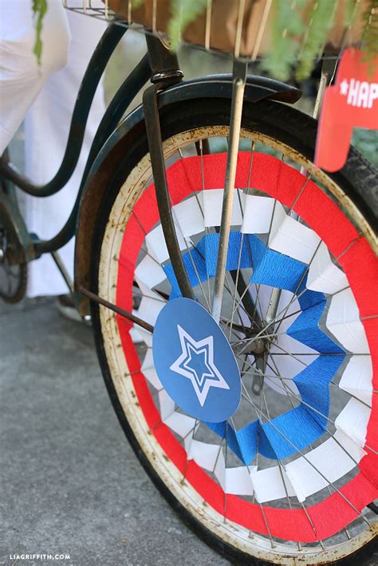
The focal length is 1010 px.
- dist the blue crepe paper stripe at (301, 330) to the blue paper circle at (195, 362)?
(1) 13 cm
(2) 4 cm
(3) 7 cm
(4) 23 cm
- 1
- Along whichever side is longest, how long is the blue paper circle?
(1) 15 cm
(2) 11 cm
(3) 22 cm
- 1
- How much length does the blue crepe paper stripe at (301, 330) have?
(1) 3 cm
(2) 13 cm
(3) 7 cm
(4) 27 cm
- 4
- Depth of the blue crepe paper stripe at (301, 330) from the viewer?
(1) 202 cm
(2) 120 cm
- 2
